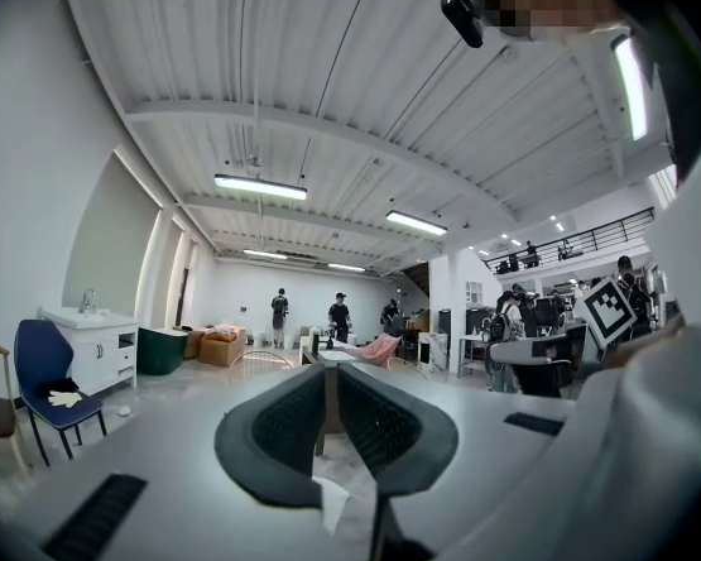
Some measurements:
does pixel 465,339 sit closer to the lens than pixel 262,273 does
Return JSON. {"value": true}
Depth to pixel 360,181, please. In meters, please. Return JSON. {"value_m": 2.41}
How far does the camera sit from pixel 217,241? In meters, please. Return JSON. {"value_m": 4.15}
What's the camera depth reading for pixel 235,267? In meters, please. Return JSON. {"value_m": 4.55}
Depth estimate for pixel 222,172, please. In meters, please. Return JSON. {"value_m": 2.05}
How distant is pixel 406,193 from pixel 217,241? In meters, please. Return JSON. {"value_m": 4.51}
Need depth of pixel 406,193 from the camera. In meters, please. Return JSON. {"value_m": 2.65}
